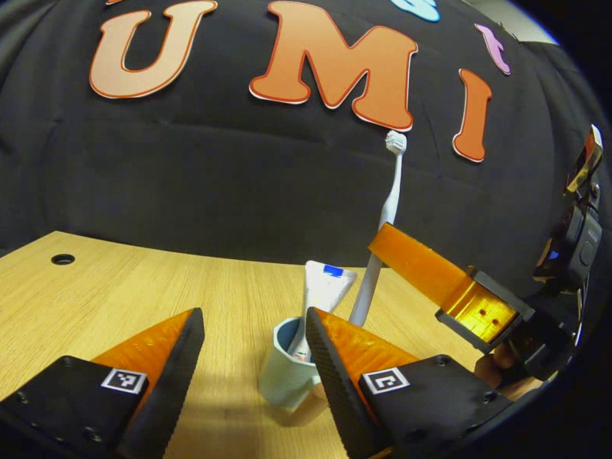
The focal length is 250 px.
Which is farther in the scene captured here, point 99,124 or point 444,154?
point 444,154

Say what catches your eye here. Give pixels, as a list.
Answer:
- pale blue cup [285,380]
- white toothbrush [390,206]
- wooden desk [70,303]
- white toothpaste tube [323,289]

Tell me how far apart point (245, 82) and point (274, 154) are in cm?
16.4

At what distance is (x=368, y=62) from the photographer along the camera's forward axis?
0.391 meters

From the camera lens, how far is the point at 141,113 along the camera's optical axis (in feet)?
1.083

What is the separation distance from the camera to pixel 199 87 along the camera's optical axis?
0.342 metres

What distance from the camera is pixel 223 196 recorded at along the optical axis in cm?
43.3

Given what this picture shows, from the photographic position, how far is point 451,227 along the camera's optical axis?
1.929ft

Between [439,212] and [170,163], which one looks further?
[439,212]

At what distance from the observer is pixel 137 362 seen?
2.72 inches

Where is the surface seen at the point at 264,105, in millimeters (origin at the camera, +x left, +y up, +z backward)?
(65, 253, -387)

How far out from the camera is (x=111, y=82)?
0.279 metres

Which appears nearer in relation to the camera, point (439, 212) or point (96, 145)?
point (96, 145)

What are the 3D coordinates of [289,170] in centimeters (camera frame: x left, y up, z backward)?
(2.8, 12.3, -44.7)

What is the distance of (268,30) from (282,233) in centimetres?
47.1

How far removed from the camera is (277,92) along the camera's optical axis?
1.241ft

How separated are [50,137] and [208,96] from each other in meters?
0.385

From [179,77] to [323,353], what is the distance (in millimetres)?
494
